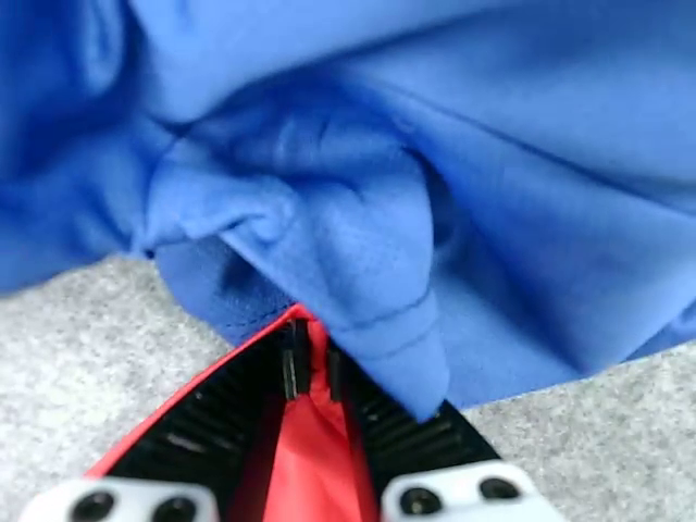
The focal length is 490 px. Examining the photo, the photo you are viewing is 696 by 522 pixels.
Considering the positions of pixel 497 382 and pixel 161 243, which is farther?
pixel 497 382

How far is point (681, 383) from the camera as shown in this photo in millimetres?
133

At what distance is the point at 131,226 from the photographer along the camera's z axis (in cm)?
6.5

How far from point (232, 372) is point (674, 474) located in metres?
0.13

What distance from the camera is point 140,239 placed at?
0.213ft

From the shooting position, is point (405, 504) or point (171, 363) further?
point (171, 363)

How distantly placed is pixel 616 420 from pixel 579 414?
0.01 meters

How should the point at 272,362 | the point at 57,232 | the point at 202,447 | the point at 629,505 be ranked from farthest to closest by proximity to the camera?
the point at 629,505
the point at 272,362
the point at 202,447
the point at 57,232

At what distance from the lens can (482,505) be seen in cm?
7.2

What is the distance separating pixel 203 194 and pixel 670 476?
0.16m

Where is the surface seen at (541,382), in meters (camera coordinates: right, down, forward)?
(0.049, 0.030, 0.118)

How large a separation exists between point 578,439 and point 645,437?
0.064ft

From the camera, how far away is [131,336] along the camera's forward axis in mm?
120

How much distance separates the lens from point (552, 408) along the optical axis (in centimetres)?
13.4

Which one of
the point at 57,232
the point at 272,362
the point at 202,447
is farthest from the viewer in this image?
the point at 272,362

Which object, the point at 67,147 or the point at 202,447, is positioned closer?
the point at 67,147

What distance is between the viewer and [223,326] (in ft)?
0.36

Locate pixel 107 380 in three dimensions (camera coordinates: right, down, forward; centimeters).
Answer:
(-5.7, 3.1, 12.4)

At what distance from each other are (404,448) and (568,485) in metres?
0.09

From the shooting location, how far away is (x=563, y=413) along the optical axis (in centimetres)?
13.4

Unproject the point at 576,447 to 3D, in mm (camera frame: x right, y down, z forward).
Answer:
(67, 53, 139)

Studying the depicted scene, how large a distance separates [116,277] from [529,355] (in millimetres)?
97

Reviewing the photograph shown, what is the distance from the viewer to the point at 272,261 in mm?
69
